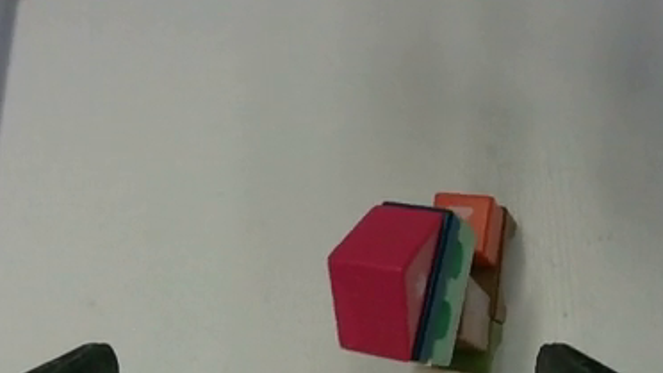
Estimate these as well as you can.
**Determine the physical width of the red block near 384,263. Use inches. Format: JSON**
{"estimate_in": 1.4}

**Work out how long the red block near 384,263 is. Use inches. Format: JSON**
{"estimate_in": 2.3}

**distance camera the red block near 384,263
Use inches. Format: JSON**
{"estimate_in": 9.5}

